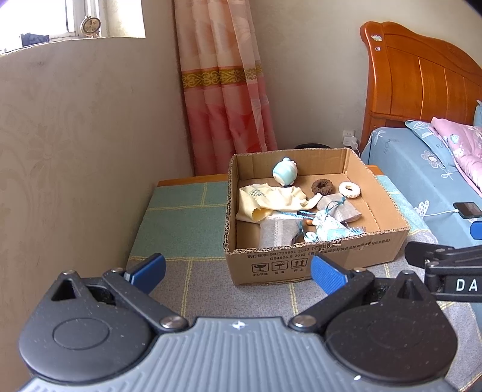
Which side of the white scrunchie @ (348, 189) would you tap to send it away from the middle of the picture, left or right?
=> Left
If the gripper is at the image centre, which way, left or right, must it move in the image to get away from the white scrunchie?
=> Left
